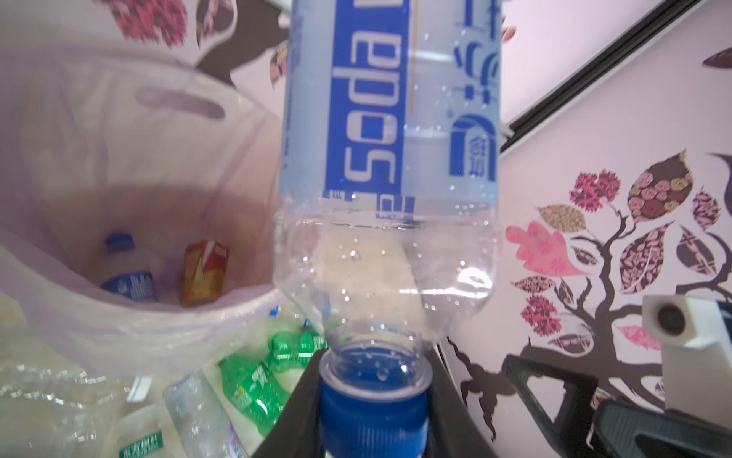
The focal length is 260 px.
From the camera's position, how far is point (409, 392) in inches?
2.60

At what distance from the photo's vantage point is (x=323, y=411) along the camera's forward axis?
2.58 inches

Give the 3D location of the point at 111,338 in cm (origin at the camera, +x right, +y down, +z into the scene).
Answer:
(-17.2, 7.4, 16.9)

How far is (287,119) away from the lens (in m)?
0.076

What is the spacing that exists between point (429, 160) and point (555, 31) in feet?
1.936

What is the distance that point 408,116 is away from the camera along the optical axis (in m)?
0.071

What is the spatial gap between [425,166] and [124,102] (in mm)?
354

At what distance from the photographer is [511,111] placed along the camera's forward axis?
2.041ft

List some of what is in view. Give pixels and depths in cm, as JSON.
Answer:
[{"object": "soda bottle", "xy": [388, 158], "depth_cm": 7.0}, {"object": "bin", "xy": [118, 158], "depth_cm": 30.7}]

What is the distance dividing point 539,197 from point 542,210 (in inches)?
1.24

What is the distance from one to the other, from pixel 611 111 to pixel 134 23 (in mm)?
818

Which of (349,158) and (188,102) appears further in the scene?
(188,102)

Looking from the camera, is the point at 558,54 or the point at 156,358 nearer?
the point at 156,358

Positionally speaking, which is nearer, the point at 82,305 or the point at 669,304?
the point at 82,305

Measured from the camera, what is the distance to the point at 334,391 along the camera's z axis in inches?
2.55

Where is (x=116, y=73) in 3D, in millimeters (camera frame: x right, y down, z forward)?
(-247, -130, 247)

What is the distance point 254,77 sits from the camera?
15.47 inches

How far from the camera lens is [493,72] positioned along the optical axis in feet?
0.241
